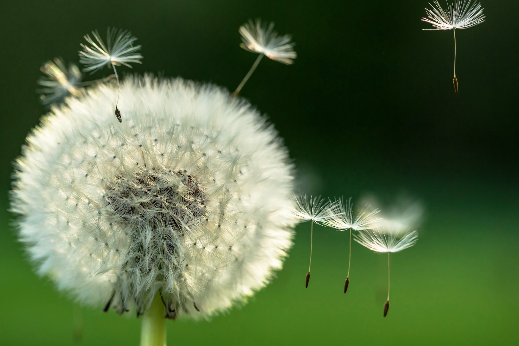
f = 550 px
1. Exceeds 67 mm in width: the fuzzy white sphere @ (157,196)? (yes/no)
No.
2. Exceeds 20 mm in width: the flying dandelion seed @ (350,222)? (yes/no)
No.
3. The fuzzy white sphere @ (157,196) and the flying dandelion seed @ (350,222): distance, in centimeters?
Roughly 3.1 cm in a straight line.
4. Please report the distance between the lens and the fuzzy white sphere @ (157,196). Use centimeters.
Depth: 8.6 cm.
